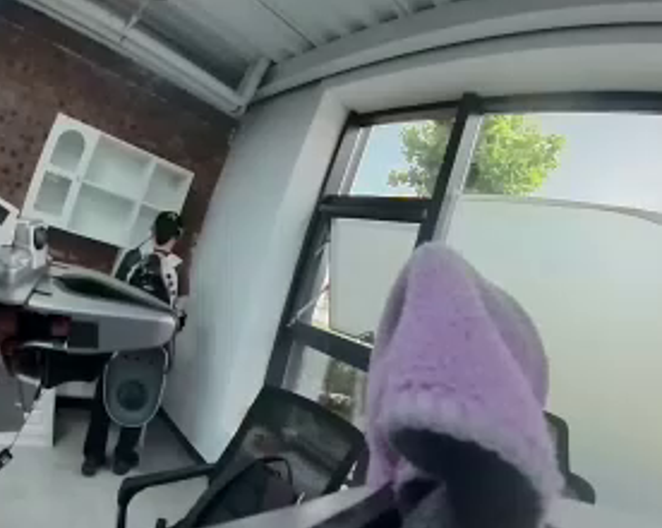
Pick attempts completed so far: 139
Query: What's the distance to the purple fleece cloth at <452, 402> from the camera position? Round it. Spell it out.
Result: six centimetres
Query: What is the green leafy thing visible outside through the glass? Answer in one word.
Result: Tree
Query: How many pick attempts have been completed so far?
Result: So far, 139 pick attempts have been completed.
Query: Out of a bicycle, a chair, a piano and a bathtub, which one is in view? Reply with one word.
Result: Chair
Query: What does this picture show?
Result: A tilted view of an office shows a fuzzy purple cloth held up near large windows, with a person standing by a brick wall in the background.
